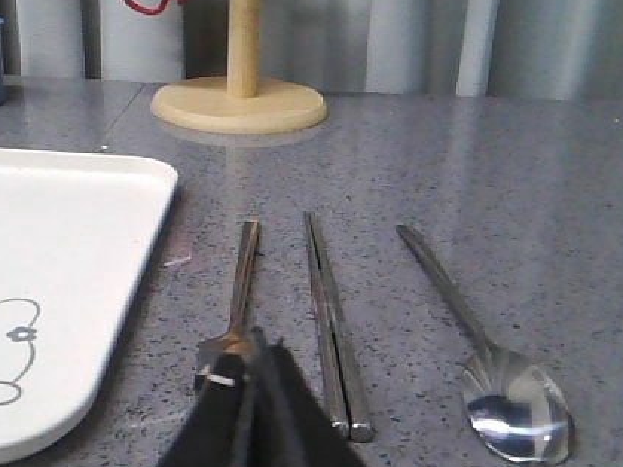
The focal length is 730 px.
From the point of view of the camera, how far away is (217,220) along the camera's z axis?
15.89 inches

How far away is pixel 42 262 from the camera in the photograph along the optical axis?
0.342m

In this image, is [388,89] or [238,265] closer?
[238,265]

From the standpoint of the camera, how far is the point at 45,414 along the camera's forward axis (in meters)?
0.245

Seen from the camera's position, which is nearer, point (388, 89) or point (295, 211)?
point (295, 211)

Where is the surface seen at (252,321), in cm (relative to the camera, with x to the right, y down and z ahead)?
(-2.5, 3.8, 31.3)

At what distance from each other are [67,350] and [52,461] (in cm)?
5.9

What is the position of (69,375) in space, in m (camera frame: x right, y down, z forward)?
(-0.089, 0.052, 0.266)

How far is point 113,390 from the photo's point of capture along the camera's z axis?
0.863ft

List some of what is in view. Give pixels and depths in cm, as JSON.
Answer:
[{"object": "fork", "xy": [243, 266], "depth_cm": 35.2}, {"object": "spoon", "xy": [512, 403], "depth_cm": 27.1}, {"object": "knife", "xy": [330, 314], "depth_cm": 31.7}]

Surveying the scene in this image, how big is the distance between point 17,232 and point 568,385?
0.267 m

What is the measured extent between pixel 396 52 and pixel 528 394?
18.52 inches

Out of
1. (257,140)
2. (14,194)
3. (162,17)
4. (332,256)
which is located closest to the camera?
(332,256)

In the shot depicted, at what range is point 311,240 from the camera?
38.6cm

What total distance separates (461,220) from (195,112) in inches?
9.27

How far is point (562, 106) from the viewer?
2.283 feet

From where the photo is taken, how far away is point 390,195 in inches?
18.00

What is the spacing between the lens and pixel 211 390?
98mm
